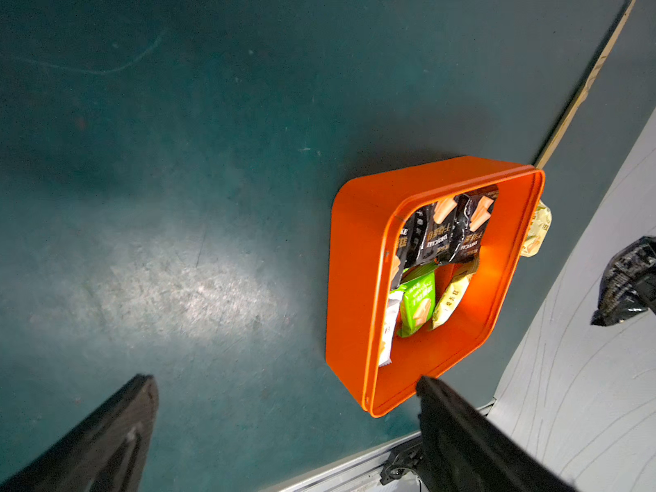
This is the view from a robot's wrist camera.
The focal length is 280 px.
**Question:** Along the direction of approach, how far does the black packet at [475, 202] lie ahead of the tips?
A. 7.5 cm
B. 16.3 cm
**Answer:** B.

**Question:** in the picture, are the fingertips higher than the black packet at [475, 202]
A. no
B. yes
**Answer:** A.

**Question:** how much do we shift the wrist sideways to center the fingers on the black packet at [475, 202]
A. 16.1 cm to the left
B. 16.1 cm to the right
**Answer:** B.

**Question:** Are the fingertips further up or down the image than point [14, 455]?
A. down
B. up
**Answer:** B.

